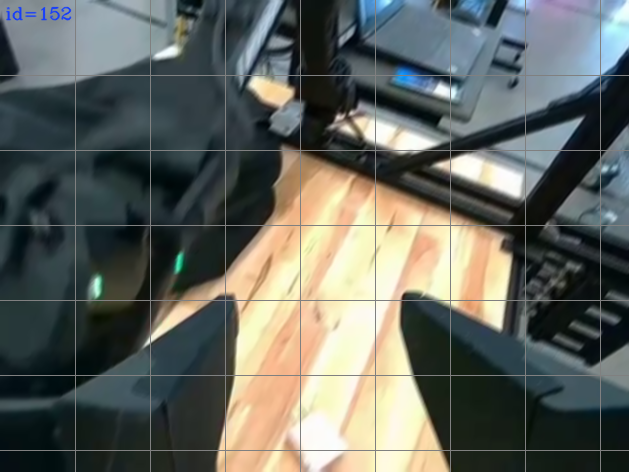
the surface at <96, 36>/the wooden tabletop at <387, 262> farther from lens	the surface at <96, 36>
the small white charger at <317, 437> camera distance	0.420 m
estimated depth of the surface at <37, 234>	0.169 m
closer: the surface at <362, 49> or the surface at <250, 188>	the surface at <250, 188>
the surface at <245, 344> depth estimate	0.473 m
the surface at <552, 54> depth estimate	3.327 m
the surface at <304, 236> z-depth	0.600 m
